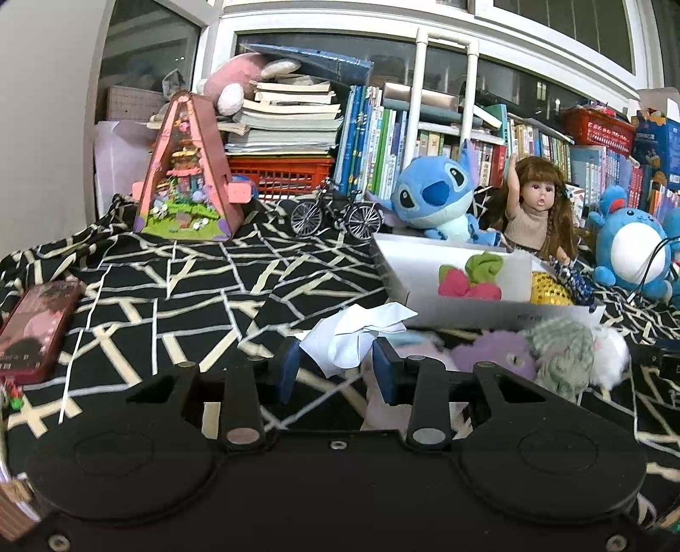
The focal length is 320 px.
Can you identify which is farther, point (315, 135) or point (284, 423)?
point (315, 135)

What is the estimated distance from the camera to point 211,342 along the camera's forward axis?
0.245m

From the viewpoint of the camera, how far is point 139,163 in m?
0.539

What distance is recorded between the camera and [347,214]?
0.590m

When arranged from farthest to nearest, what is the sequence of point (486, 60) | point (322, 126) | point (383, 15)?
point (486, 60), point (383, 15), point (322, 126)

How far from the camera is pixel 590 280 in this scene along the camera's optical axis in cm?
52.2

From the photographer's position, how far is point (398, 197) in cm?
55.2

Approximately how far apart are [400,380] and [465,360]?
0.479 ft

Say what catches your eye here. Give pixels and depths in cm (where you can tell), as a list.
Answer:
- white box (425, 276): 43.3 cm
- white cloth (357, 336)

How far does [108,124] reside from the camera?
0.427 metres

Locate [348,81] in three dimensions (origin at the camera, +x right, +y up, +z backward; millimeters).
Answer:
(22, 372, -557)

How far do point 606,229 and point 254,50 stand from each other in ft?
2.784

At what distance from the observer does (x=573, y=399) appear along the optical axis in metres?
0.166

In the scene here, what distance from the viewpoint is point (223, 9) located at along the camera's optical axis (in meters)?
0.649

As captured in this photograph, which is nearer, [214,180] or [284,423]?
[284,423]

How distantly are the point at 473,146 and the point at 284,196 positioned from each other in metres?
0.418

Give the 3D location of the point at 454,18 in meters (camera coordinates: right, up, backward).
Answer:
(0.314, 0.669, -0.610)

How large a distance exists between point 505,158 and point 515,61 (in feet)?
1.256
